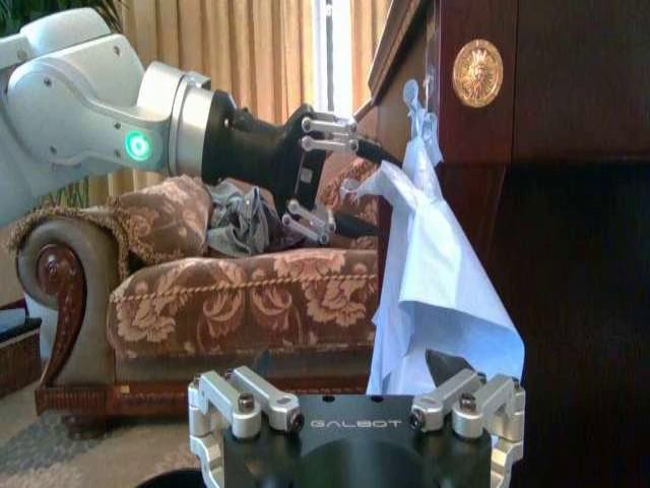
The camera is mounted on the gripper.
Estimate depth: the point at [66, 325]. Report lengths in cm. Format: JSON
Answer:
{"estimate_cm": 110.5}
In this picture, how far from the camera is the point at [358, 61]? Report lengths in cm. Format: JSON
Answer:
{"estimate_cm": 245.6}
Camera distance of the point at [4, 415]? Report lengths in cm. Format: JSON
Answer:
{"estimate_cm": 132.0}
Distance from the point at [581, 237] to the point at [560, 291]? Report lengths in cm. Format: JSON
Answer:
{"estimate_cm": 4.4}
